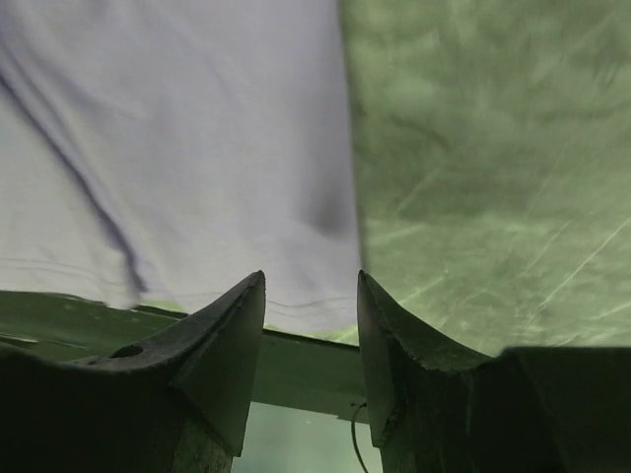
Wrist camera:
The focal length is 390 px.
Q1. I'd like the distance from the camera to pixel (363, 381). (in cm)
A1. 29.2 cm

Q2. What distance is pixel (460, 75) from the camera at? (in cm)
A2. 12.4 cm

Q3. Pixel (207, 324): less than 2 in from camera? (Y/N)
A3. N

